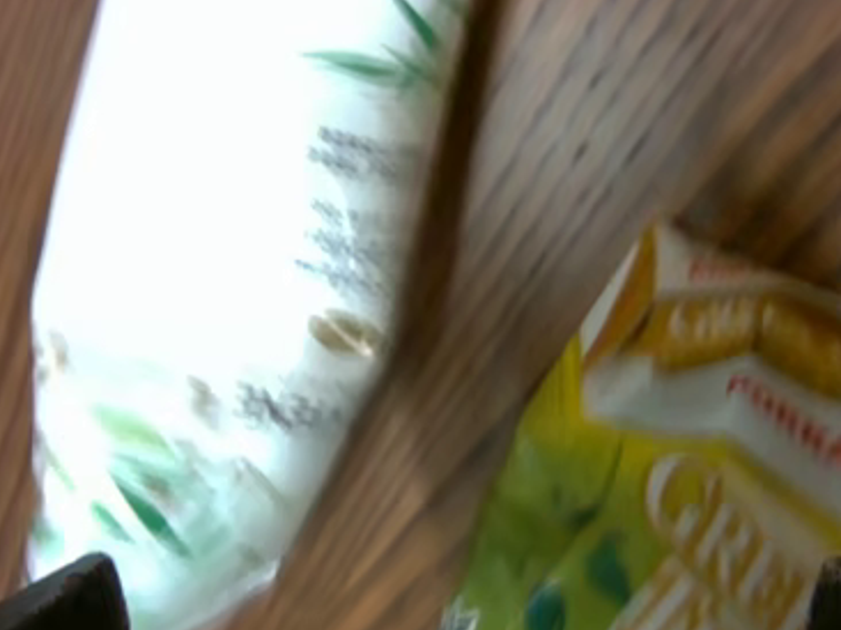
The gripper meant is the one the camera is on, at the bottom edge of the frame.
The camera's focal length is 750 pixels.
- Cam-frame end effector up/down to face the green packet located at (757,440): up
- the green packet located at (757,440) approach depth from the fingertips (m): 0.02
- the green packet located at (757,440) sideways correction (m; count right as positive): 0.04
